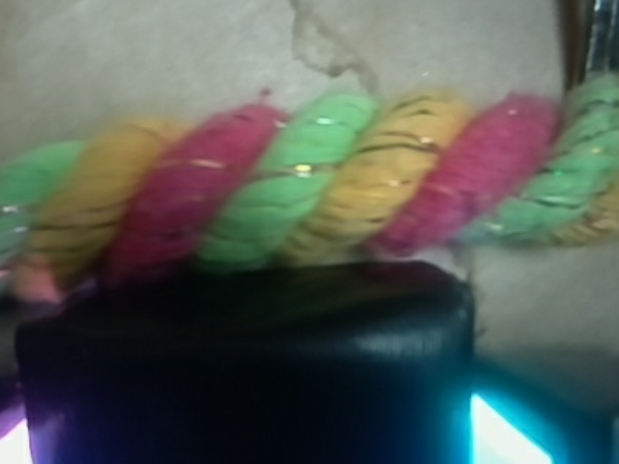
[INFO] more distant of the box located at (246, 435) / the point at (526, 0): The point at (526, 0)
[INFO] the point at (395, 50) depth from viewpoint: 6.3 cm
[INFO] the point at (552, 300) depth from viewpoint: 6.8 cm
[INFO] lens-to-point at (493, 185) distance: 5.2 cm
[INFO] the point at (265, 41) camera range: 6.0 cm
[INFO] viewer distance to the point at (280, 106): 6.1 cm
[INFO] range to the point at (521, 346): 6.7 cm
